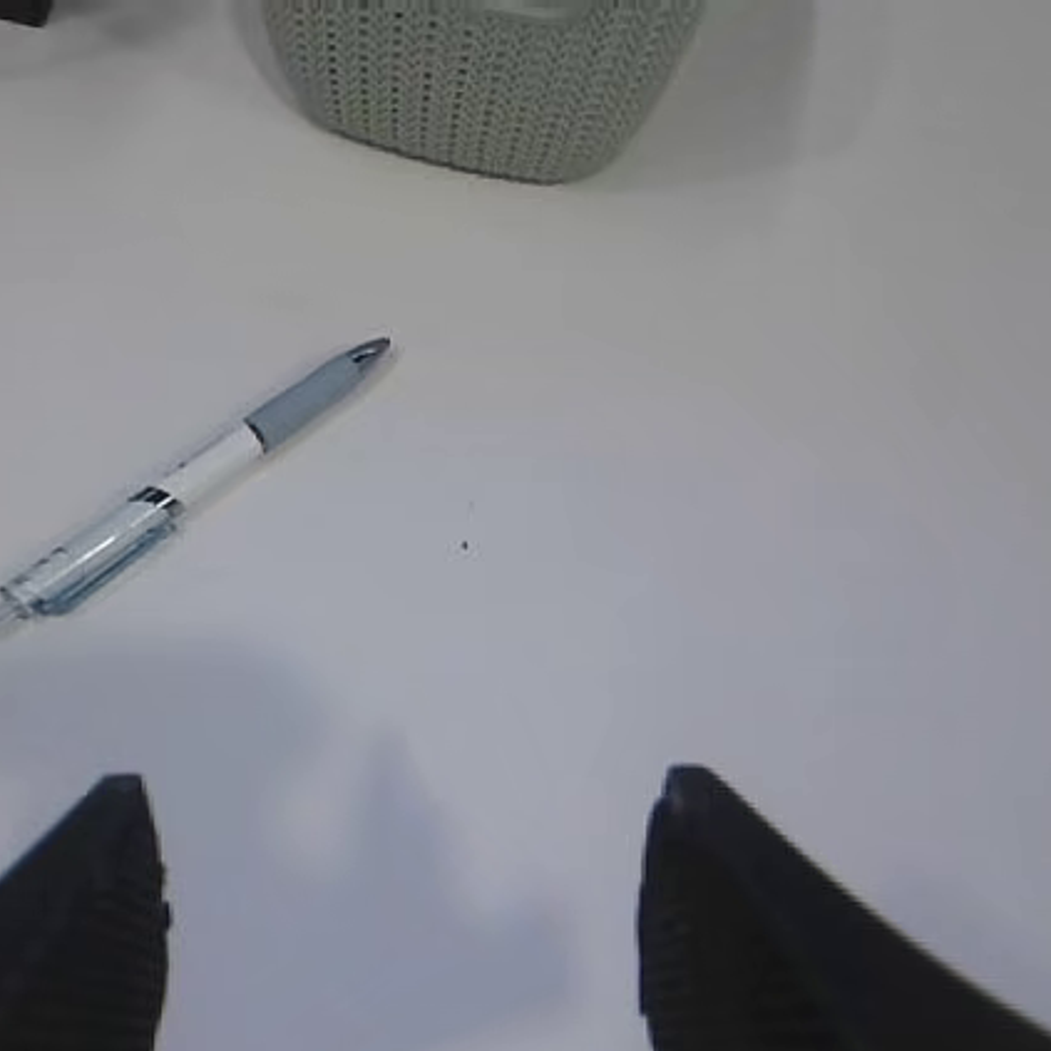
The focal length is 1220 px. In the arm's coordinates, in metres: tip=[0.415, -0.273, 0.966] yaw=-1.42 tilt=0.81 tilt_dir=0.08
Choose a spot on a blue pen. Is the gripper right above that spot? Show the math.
Blue pen: pixel (187, 485)
Going straight down, the gripper lands at: (327, 947)
Offset right in the picture ≈ -0.041 m
Offset up in the picture ≈ 0.126 m
Picture right, in the arm's axes = (cos(yaw), sin(yaw)) = (cos(-1.42), sin(-1.42)) = (0.150, -0.989)
Picture up, in the arm's axes = (-sin(yaw), cos(yaw)) = (0.989, 0.150)
Move = offset right × picture right + offset up × picture up = -0.041 × (0.150, -0.989) + 0.126 × (0.989, 0.150) = (0.118, 0.059) m
New position = tip + move = (0.415, -0.273) + (0.118, 0.059) = (0.533, -0.214) m
Length of the move = √(0.118² + 0.059²) = 0.132 m
Lined up (within 0.02 m)? 0.132 ≥ 0.02, so no
